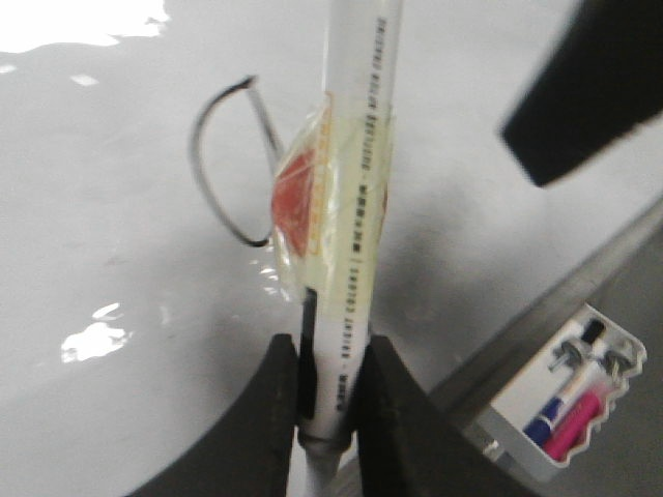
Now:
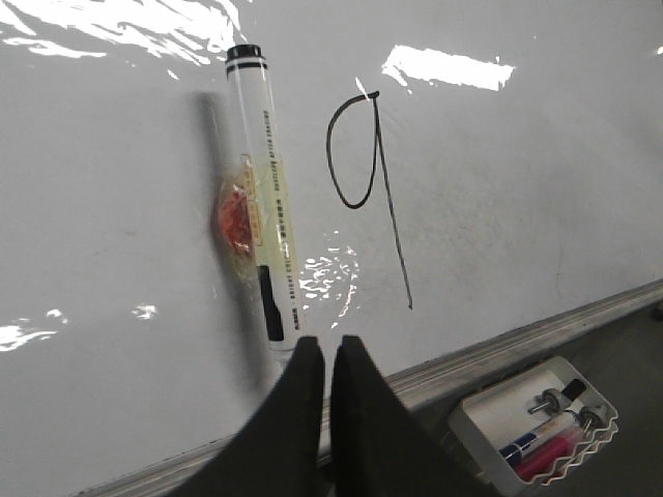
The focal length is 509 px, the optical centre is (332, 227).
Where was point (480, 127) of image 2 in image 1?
[413, 81]
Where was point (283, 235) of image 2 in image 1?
moved
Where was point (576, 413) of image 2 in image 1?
[601, 359]
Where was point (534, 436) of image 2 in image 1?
[560, 401]
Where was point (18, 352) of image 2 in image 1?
out of view
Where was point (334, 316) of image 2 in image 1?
hidden
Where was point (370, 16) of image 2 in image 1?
out of view
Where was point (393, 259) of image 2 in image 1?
hidden
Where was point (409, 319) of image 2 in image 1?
hidden
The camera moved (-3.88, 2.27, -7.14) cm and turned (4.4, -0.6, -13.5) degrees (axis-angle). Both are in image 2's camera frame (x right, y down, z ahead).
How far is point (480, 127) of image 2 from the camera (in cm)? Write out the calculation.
In image 1: (413, 81)
Lens distortion: small
Without the rotation = (413, 81) rotated by (-4.4, 0.6, 13.5) degrees = (444, 145)
Shift in x = 444 − 480 = -36 px
Pixels from centre = 444 − 332 = 112 px
Depth = (focal length × move right − pixels from centre × move ahead) / shift = (509 × (-3.88) − 112 × (-7.14)) / (-36) = (-1974.92 − (-799.68)) / (-36) = -1175.24 / (-36) = 32.6 cm
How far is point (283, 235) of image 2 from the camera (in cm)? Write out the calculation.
In image 1: it moved, so can't triangulate
Estimated depth ≈ 19.2 cm
